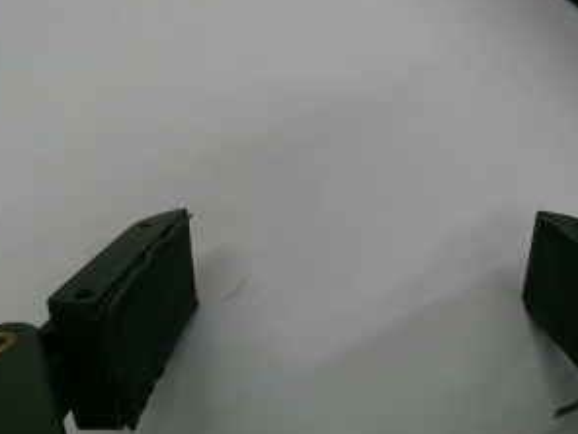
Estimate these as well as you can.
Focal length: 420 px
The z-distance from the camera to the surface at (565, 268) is 7.4 cm.
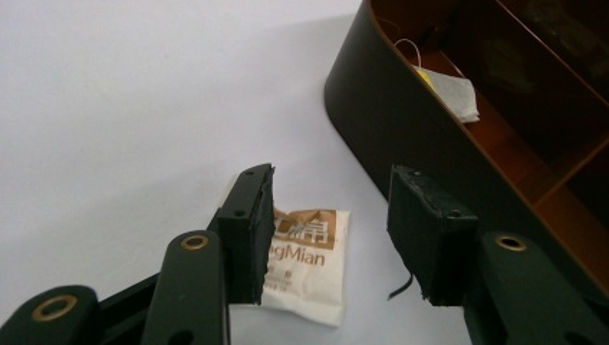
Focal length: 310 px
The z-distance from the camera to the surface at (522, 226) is 10.8 cm.
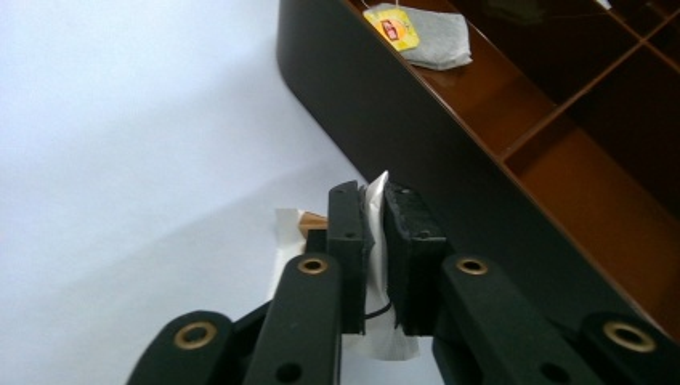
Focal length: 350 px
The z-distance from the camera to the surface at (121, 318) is 11.4 cm.
